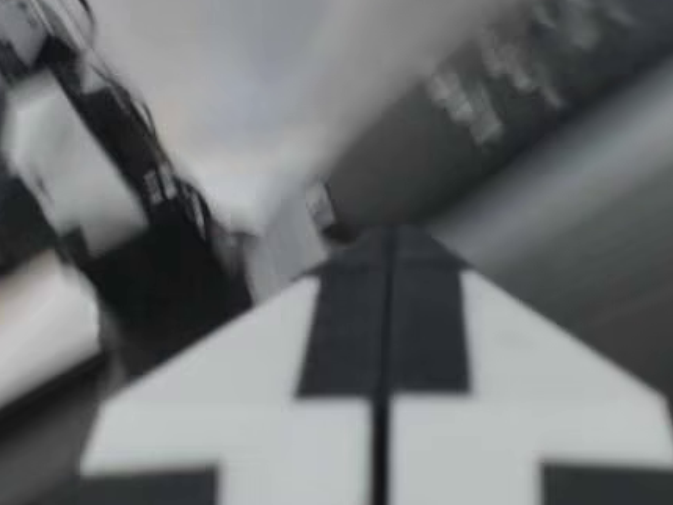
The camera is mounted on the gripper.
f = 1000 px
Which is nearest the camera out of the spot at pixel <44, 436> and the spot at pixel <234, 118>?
The spot at pixel <44, 436>
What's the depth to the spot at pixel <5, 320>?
Approximately 94.6cm
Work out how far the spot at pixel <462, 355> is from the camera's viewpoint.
Approximately 8.1cm
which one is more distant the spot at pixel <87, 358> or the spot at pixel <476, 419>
The spot at pixel <87, 358>
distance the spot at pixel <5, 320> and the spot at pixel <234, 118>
Approximately 28.6cm
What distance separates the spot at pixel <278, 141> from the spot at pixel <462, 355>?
Approximately 88.5cm
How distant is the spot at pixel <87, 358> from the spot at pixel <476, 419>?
Approximately 85.2cm
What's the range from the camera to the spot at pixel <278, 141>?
Approximately 95.6cm
